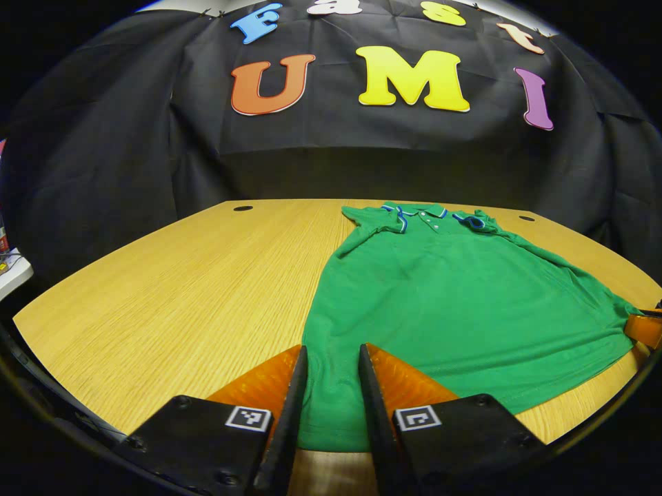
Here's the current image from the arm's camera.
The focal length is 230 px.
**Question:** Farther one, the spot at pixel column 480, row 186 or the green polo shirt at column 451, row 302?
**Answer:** It would be the spot at pixel column 480, row 186.

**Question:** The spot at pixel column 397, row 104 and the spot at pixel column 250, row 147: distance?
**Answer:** 461mm

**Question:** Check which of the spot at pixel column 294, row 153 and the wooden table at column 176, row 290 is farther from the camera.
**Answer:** The spot at pixel column 294, row 153 is the more distant one.

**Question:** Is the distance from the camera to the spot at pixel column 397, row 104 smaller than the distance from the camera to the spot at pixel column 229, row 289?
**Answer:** No

